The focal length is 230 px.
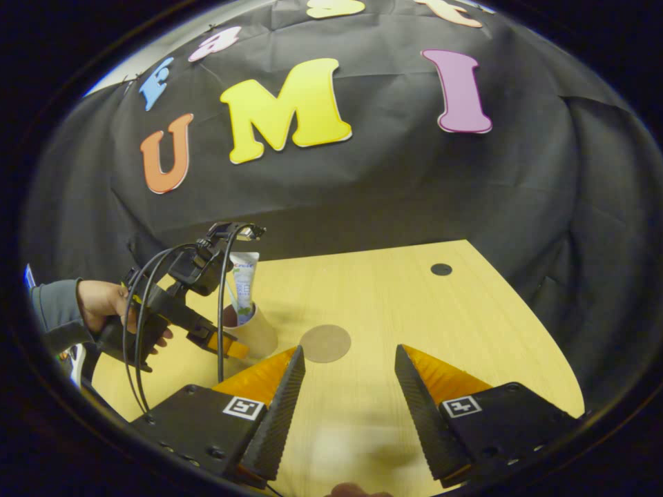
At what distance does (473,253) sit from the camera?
1.646ft

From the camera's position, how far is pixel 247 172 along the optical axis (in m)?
0.560

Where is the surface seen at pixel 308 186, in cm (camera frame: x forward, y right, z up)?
(55.1, -6.2, 18.5)

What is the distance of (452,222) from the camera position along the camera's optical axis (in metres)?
0.549

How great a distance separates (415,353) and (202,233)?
2.513 ft

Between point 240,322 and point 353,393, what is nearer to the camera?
point 353,393

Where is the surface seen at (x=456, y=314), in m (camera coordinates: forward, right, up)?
(0.342, 0.230, -0.138)

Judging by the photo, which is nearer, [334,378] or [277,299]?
[334,378]

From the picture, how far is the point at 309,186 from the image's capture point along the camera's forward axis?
0.552m

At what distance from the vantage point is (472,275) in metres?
0.428

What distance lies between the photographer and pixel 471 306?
1.138ft

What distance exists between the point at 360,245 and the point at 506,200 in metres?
0.476

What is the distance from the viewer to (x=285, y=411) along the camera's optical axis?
3.22 inches

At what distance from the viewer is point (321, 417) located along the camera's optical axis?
22.1 cm

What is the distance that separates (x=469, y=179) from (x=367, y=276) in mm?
408

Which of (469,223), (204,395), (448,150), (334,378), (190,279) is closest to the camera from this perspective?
(204,395)

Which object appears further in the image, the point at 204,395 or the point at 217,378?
the point at 217,378

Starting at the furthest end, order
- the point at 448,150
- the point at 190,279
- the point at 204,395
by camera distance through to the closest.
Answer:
1. the point at 448,150
2. the point at 190,279
3. the point at 204,395

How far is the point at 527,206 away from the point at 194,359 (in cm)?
100.3

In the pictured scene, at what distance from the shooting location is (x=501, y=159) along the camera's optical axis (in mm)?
432

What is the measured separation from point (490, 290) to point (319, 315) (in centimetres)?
36.9

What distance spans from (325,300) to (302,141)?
17.40 inches

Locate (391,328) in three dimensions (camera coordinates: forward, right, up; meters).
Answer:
(0.356, 0.104, -0.161)
